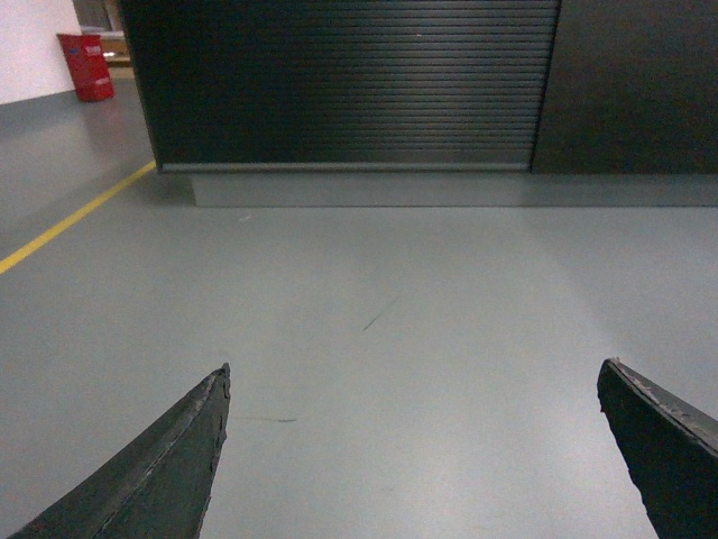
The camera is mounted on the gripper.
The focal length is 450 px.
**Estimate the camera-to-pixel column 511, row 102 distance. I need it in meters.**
1.46 m

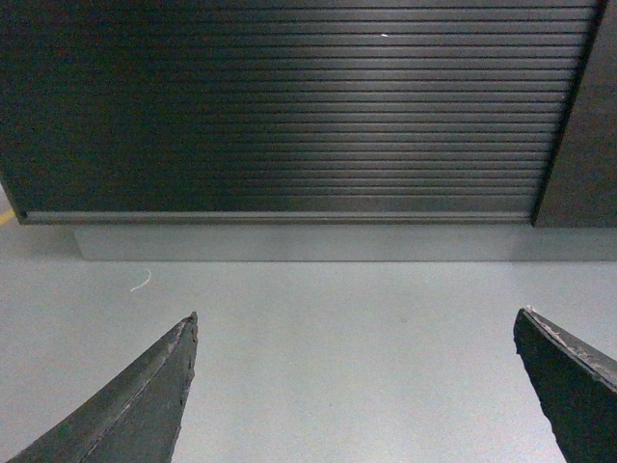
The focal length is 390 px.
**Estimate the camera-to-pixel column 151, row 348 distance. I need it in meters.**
0.09 m

